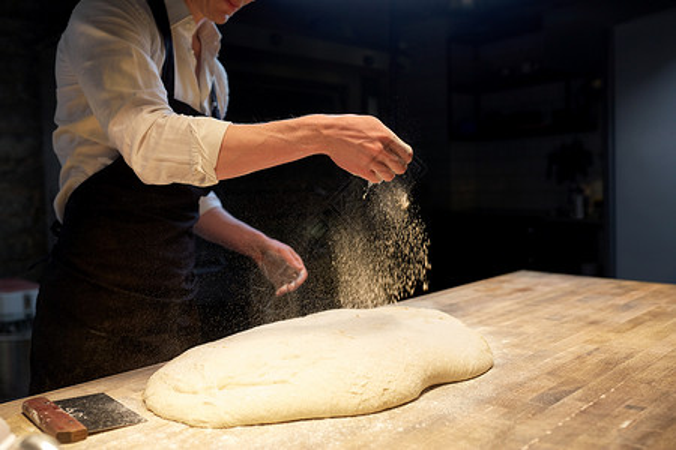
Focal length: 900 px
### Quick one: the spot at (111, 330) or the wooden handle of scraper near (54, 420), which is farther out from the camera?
The spot at (111, 330)

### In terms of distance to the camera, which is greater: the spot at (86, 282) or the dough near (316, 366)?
The spot at (86, 282)

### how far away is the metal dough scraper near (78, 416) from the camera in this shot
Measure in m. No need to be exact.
~1.1m

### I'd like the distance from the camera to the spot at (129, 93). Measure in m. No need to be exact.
~1.3m

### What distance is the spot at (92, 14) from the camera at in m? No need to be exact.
~1.3m

